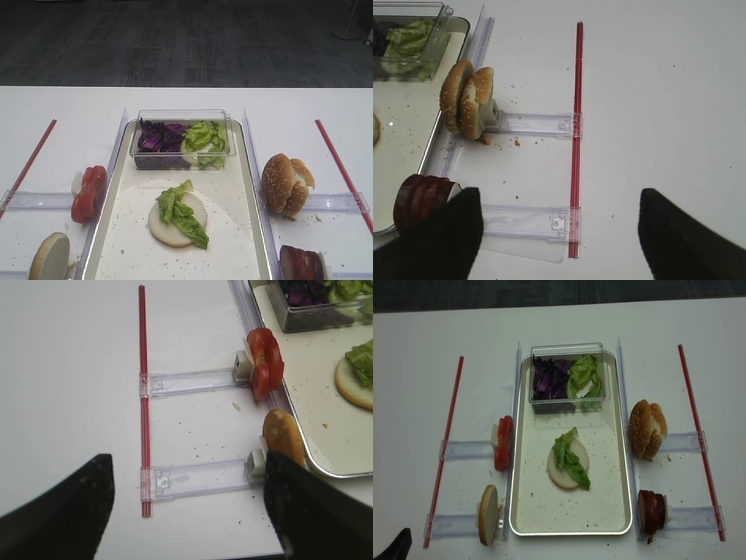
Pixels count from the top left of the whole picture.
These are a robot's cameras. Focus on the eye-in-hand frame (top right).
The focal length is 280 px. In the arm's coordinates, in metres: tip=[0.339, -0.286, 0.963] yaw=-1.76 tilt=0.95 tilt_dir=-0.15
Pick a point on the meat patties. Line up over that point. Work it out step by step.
Meat patties: pixel (422, 201)
Spot straight below the gripper: (569, 273)
Error right in the image ≈ -0.138 m
Error up in the image ≈ 0.054 m
Image right, in the arm's axes = (cos(yaw), sin(yaw)) = (cos(-1.76), sin(-1.76)) = (-0.188, -0.982)
Image up, in the arm's axes = (-sin(yaw), cos(yaw)) = (0.982, -0.188)
Move = error right · image right + error up · image up = -0.138 · (-0.188, -0.982) + 0.054 · (0.982, -0.188) = (0.079, 0.125) m
Target = tip + move = (0.339, -0.286) + (0.079, 0.125) = (0.418, -0.161) m
Distance to move = √(0.079² + 0.125²) = 0.148 m
Lined up to begin with (within 0.02 m)? 0.148 ≥ 0.02, so no
